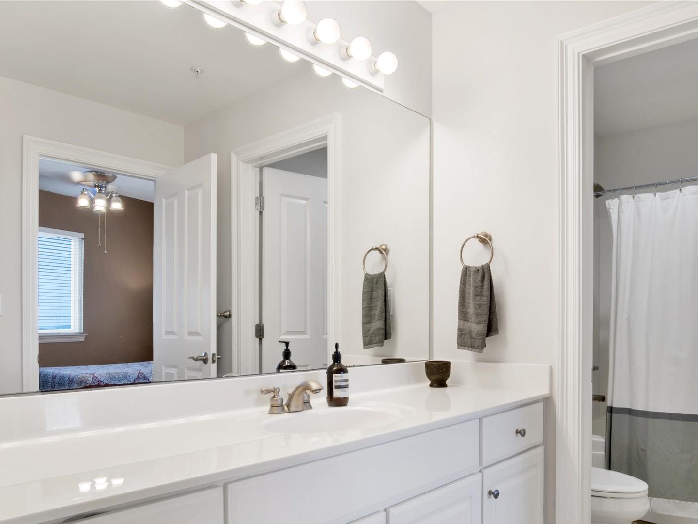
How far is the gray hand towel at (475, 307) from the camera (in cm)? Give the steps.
Endpoints: (477, 265), (477, 352)
Physical span ≈ 35.6 cm
Span in the image = 352 - 265 = 87 px
Focal length ≈ 500 px
Distance = focal length * physical span / span in the image = 500 * 35.6 / 87 = 204.6 cm
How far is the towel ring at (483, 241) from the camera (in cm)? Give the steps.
Endpoints: (459, 250), (493, 250)
Physical span ≈ 14.2 cm
Span in the image = 493 - 459 = 34 px
Distance = focal length * physical span / span in the image = 500 * 14.2 / 34 = 208.8 cm
